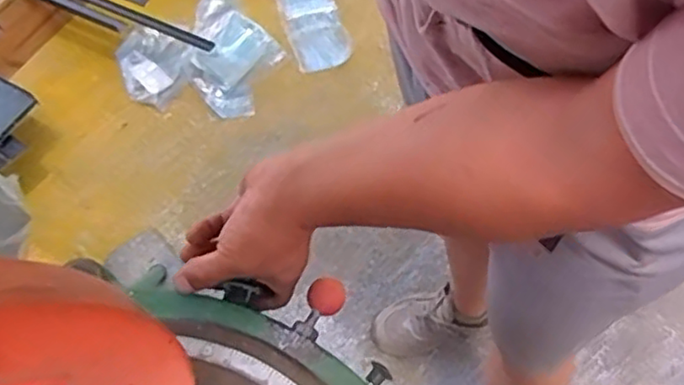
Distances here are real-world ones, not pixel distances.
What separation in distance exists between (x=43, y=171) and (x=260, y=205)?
1145mm

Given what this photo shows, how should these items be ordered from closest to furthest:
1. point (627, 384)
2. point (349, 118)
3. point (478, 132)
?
point (478, 132) < point (627, 384) < point (349, 118)

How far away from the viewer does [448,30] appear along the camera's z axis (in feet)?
1.447

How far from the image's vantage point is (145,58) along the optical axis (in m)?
1.573

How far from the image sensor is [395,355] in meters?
1.238

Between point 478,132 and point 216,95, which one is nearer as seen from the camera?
point 478,132

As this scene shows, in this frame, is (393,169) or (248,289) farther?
(248,289)

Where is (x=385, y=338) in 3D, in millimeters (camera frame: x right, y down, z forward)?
(81, 262, 1208)

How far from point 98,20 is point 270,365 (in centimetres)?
139.7

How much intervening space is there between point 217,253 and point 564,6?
29.6 cm

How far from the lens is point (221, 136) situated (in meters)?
1.470

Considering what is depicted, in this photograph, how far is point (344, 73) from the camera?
1552 millimetres

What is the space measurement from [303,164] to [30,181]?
3.882 ft

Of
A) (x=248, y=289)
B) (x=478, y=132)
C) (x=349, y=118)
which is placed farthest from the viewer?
(x=349, y=118)

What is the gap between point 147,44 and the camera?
1582 mm

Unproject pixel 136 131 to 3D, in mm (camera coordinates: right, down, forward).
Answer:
(-453, -139, 1509)

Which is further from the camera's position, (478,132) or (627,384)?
(627,384)

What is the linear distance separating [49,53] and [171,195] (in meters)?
0.515

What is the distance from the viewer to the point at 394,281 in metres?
1.314

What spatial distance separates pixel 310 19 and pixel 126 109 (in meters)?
0.482

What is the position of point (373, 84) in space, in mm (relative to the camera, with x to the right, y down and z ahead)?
(75, -251, 1528)

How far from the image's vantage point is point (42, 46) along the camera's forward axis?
5.291 feet

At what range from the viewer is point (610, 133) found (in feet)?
1.019
